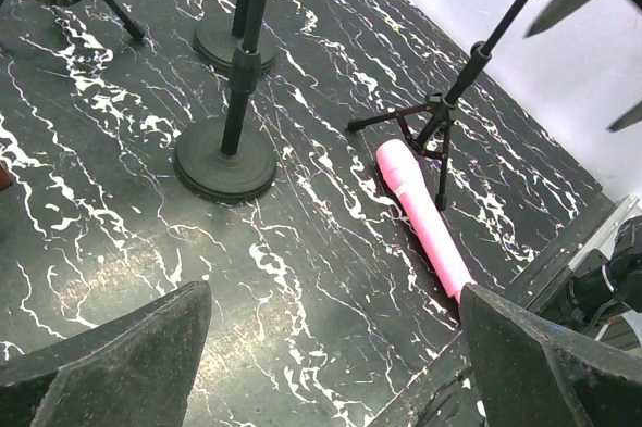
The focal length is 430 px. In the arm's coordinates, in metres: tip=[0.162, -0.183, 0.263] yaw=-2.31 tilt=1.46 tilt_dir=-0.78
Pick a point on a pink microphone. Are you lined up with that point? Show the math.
Pink microphone: pixel (399, 167)
Where the gripper would land, going straight down: (231, 420)
Gap right in the image ≈ 0.150 m
Gap up in the image ≈ 0.285 m
Image right, in the arm's axes = (cos(yaw), sin(yaw)) = (cos(-2.31), sin(-2.31)) = (-0.674, -0.739)
Image up, in the arm's axes = (-sin(yaw), cos(yaw)) = (0.739, -0.674)
Move = gap right × image right + gap up × image up = 0.150 × (-0.674, -0.739) + 0.285 × (0.739, -0.674) = (0.110, -0.303) m
Target = tip + move = (0.162, -0.183) + (0.110, -0.303) = (0.272, -0.486) m
Length of the move = √(0.110² + (-0.303)²) = 0.322 m
Lined up (within 0.02 m)? 0.322 ≥ 0.02, so no
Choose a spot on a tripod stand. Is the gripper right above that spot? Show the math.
Tripod stand: pixel (439, 104)
Where the gripper would land, going straight down: (231, 420)
Gap right in the image ≈ 0.179 m
Gap up in the image ≈ 0.346 m
Image right, in the arm's axes = (cos(yaw), sin(yaw)) = (cos(-2.31), sin(-2.31)) = (-0.674, -0.739)
Image up, in the arm's axes = (-sin(yaw), cos(yaw)) = (0.739, -0.674)
Move = gap right × image right + gap up × image up = 0.179 × (-0.674, -0.739) + 0.346 × (0.739, -0.674) = (0.135, -0.365) m
Target = tip + move = (0.162, -0.183) + (0.135, -0.365) = (0.297, -0.548) m
Length of the move = √(0.135² + (-0.365)²) = 0.389 m
Lined up (within 0.02 m)? 0.389 ≥ 0.02, so no
